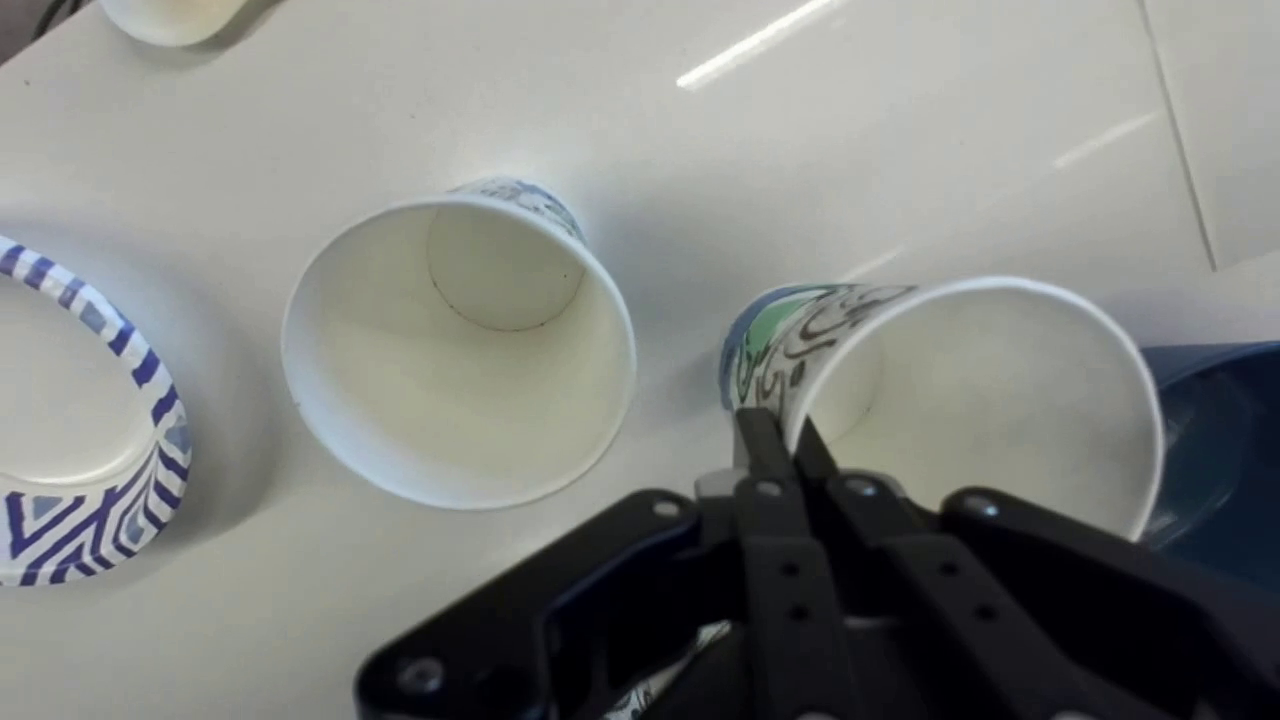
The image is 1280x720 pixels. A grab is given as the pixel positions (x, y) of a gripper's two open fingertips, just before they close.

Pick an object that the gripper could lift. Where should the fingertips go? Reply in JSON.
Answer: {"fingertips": [[489, 140], [496, 225]]}

